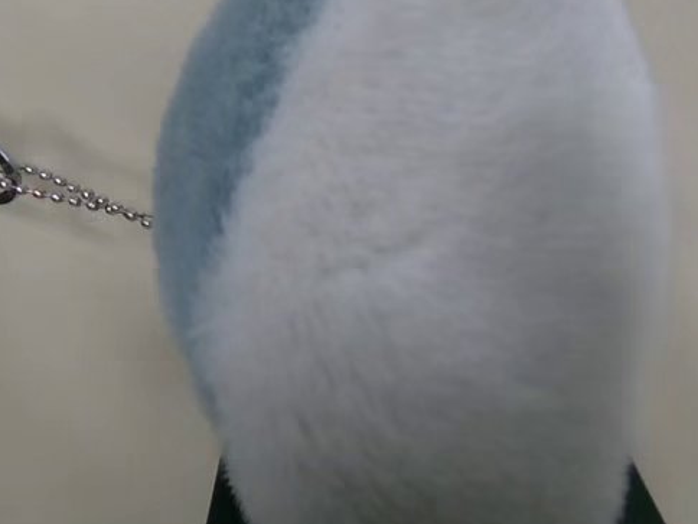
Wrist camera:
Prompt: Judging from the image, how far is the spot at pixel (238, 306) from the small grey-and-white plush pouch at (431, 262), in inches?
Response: 0.8 in

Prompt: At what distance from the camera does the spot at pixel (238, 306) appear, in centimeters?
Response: 6.2 cm

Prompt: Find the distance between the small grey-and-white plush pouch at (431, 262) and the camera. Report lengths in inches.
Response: 2.2 in

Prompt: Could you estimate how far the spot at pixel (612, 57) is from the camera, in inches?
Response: 2.4 in

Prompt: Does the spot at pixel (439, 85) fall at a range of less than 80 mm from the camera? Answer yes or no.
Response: yes

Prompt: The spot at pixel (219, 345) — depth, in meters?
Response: 0.063 m

